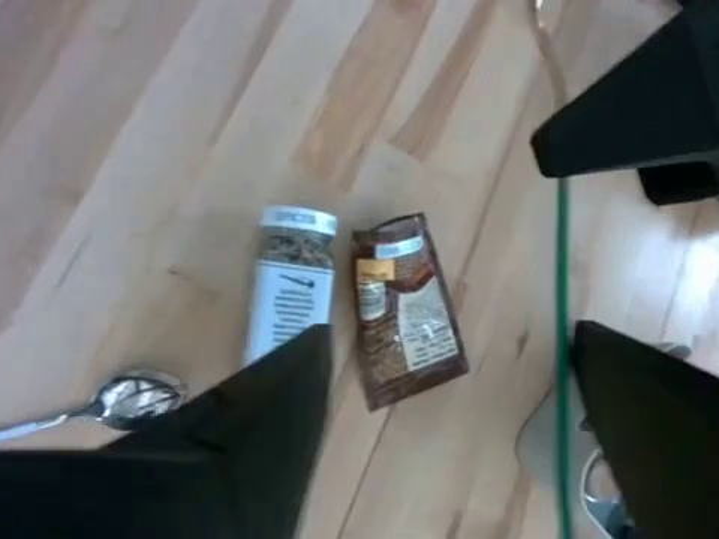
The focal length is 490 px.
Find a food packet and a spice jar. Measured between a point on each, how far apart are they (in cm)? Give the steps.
Food packet: pixel (408, 330), depth ≈ 33.6 cm
Spice jar: pixel (288, 285), depth ≈ 26.9 cm
Difference in the image plane ≈ 7.3 cm
Depth difference = 33.6 - 26.9 = 6.7 cm
Distance = √(difference in the image plane² + depth difference²) = √(7.3² + 6.7²) = 9.9 cm
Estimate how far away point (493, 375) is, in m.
0.369
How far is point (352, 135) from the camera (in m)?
0.332
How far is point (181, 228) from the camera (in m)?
0.288
